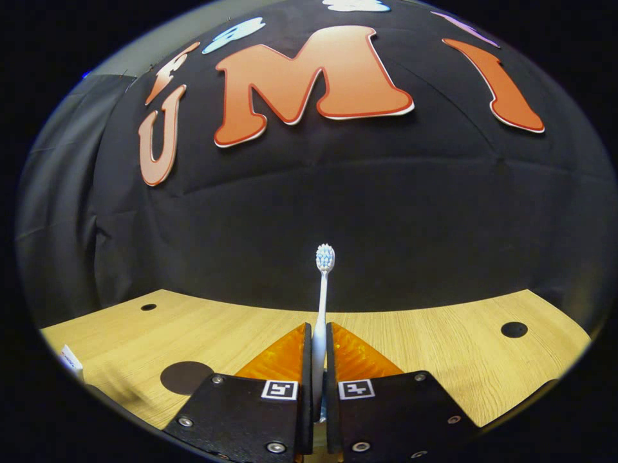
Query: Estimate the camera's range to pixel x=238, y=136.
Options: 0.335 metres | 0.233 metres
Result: 0.335 metres
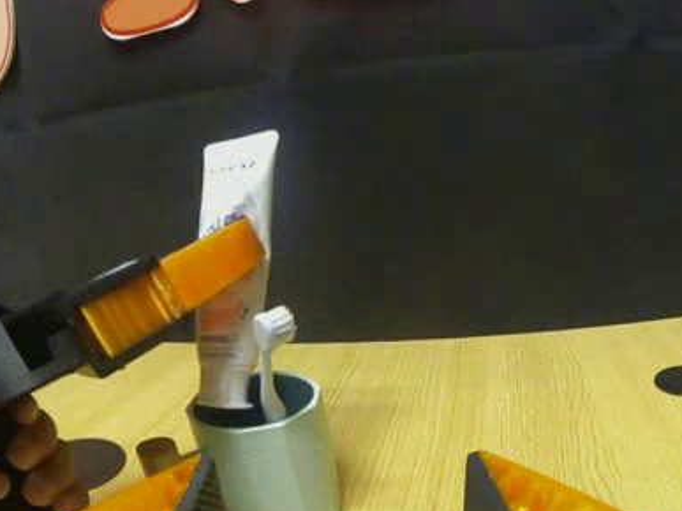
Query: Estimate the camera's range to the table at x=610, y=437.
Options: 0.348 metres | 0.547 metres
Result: 0.348 metres
